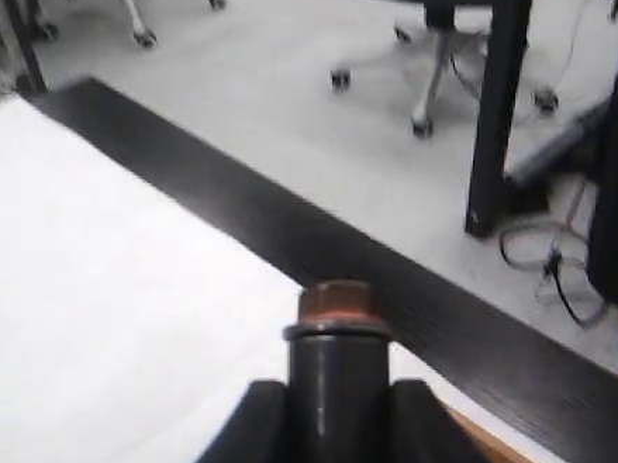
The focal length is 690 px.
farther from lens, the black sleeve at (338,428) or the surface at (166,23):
The surface at (166,23)
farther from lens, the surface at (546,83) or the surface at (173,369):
The surface at (546,83)
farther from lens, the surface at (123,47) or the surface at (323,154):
The surface at (123,47)
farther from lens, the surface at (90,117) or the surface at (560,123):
The surface at (560,123)
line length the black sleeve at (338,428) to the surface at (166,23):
2.64 m
